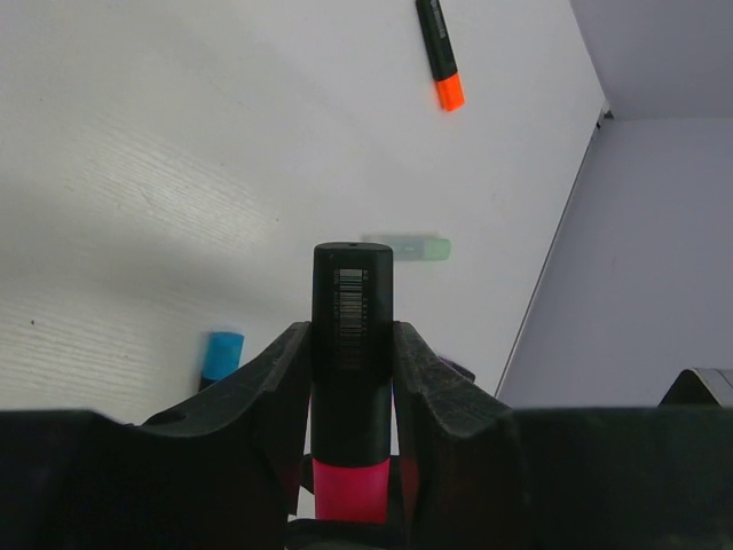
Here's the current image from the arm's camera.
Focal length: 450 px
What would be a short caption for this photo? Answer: Robot gripper with markers on a white table
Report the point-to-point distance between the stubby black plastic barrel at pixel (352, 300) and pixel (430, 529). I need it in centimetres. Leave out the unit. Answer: 7.8
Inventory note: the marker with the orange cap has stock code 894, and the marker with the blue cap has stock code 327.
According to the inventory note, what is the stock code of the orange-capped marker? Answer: 894
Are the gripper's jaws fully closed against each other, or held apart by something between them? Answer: Held apart, partly open
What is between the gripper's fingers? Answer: A black highlighter with a pinkish-red end
